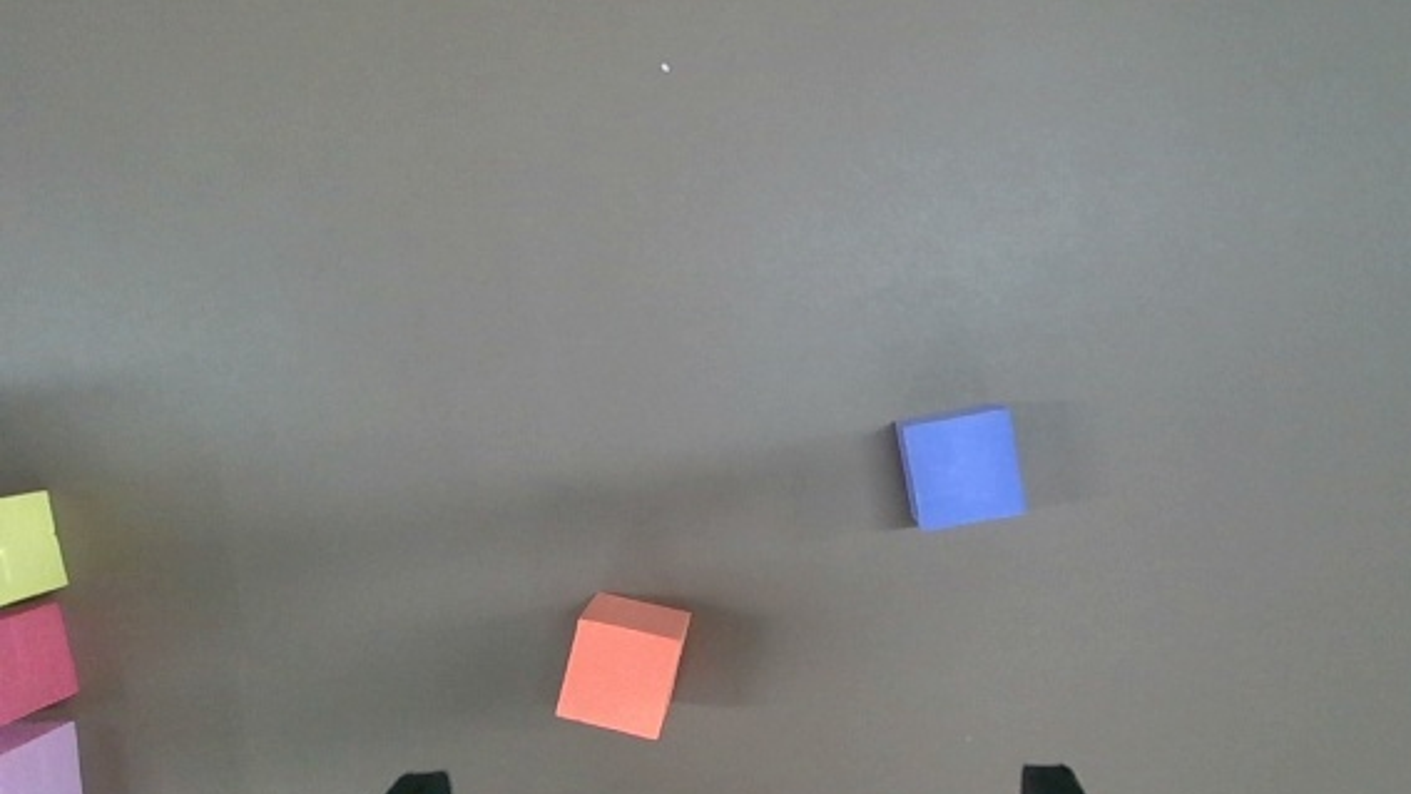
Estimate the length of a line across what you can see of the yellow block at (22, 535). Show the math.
Real size ≈ 6.1 cm
Opposite edges: (15, 496), (34, 593)
Size in the image = sqrt((34 - 15)^2 + (593 - 496)^2) = 99 px
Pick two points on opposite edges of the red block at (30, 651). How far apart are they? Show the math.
Real size ≈ 6.4 cm
Opposite edges: (22, 605), (40, 708)
Size in the image = sqrt((40 - 22)^2 + (708 - 605)^2) = 105 px
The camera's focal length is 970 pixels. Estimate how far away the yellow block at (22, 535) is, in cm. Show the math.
Depth = focal length * real size / size in the image = 970 * 6.1 / 99 = 59.8 cm
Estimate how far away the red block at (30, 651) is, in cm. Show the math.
Depth = focal length * real size / size in the image = 970 * 6.4 / 105 = 59.1 cm
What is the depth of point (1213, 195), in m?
0.57
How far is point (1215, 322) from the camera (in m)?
0.58
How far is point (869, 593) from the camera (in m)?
0.60
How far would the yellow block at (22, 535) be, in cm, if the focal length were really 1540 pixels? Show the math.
Depth = focal length * real size / size in the image = 1540 * 6.1 / 99 = 94.9 cm
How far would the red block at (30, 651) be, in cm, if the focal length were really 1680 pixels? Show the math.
Depth = focal length * real size / size in the image = 1680 * 6.4 / 105 = 102.4 cm
